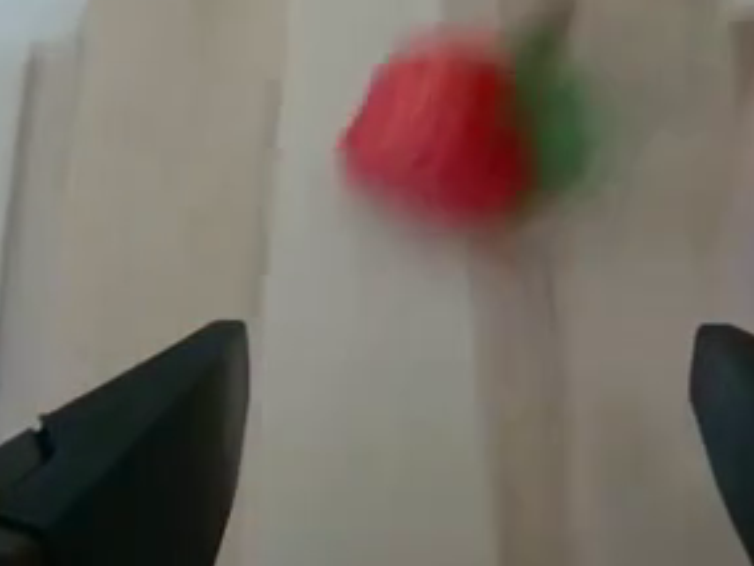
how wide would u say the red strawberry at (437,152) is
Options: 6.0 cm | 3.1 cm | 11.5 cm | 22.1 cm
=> 3.1 cm
